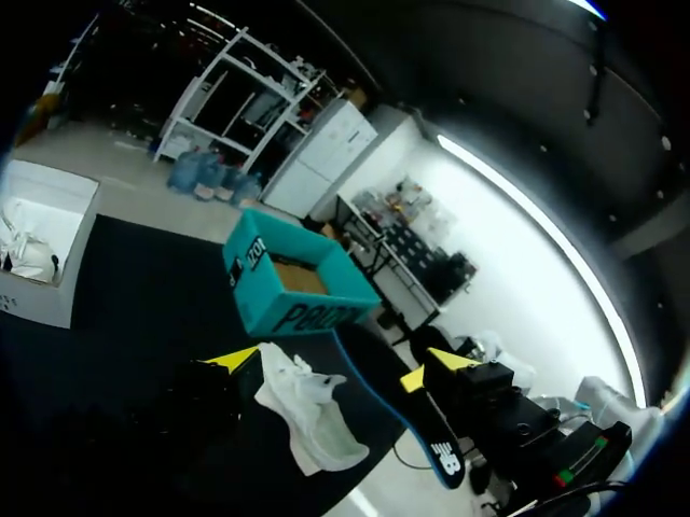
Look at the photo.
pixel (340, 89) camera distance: 254.4 cm
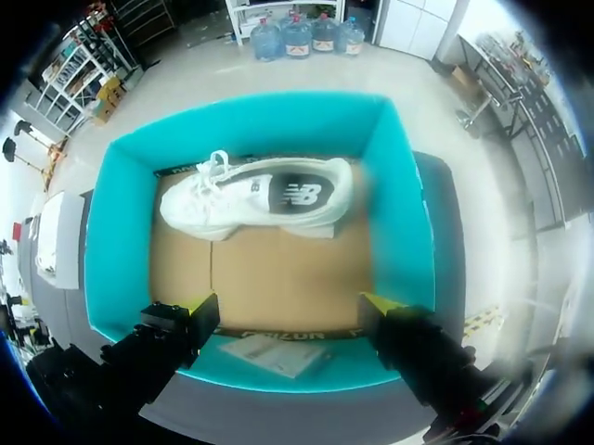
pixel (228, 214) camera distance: 21.9 cm
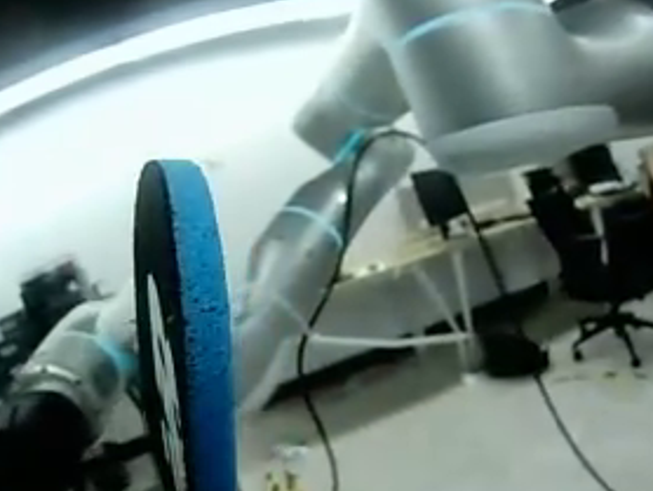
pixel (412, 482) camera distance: 189.7 cm
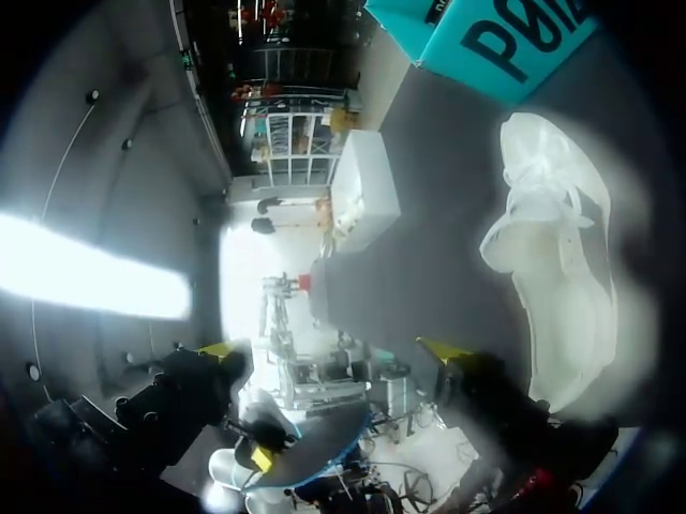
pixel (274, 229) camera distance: 491.0 cm
